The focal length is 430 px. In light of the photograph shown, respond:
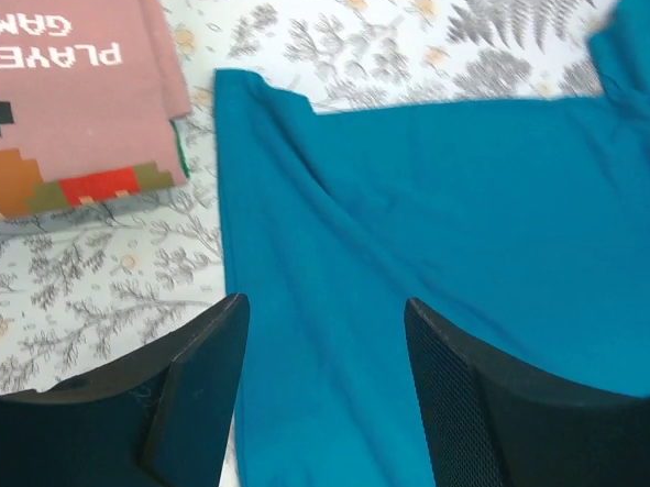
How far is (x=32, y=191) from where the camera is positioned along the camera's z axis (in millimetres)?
239

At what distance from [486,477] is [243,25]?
1.137 feet

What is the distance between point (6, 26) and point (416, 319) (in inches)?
11.13

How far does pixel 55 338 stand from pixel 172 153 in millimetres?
157

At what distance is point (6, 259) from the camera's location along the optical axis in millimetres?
298

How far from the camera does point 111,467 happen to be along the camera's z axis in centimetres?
5.9

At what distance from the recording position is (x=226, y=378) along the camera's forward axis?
0.388 ft

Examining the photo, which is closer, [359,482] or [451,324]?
[451,324]

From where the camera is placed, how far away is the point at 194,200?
12.50 inches

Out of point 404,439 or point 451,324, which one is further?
point 404,439

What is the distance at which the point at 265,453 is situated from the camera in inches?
12.06

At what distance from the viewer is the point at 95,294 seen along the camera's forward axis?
30.3cm

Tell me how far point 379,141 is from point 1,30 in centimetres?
24.8

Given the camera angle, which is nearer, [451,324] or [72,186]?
[451,324]

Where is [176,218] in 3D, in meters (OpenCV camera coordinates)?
(-0.108, -0.018, 0.315)

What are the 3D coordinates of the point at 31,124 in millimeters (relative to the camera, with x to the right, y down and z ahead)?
(-163, -66, 239)

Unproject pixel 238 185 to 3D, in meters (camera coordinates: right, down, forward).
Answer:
(-0.064, -0.043, 0.320)

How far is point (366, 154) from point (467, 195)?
0.286 feet

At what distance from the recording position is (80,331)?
30.0 centimetres

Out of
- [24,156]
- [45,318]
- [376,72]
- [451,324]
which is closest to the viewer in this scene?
[451,324]

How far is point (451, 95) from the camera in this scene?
350 millimetres

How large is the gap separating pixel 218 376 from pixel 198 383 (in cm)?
1.6

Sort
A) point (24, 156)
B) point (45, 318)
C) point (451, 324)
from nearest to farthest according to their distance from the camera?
point (451, 324) → point (24, 156) → point (45, 318)
